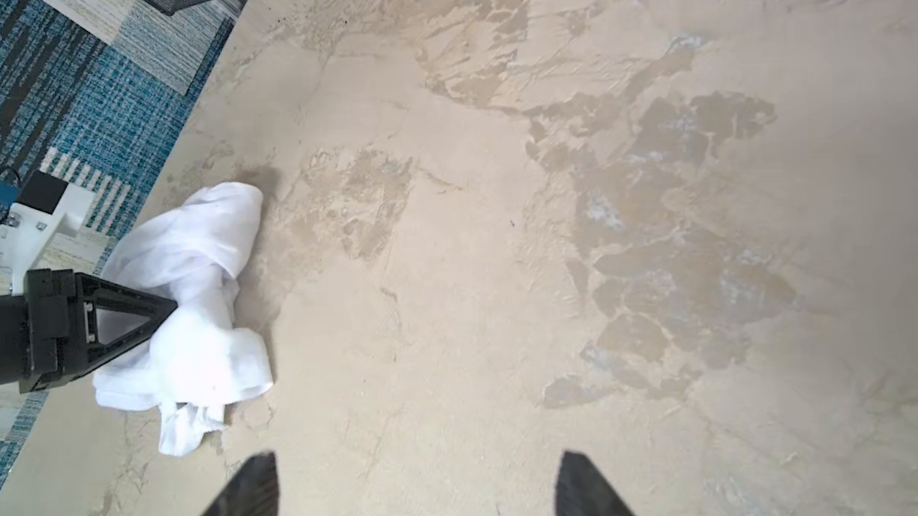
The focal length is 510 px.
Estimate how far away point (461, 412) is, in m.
0.274
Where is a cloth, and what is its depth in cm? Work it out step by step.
Location: (202, 346)
Endpoints: (173, 209), (187, 453)
Apparent size = √((187 - 173)² + (453 - 209)²) = 244 px
True size ≈ 19.2 cm
Depth = focal length × true size / apparent size = 510 × 19.2 / 244 = 40.1 cm
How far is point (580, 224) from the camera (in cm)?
27.7
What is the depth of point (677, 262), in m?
0.240
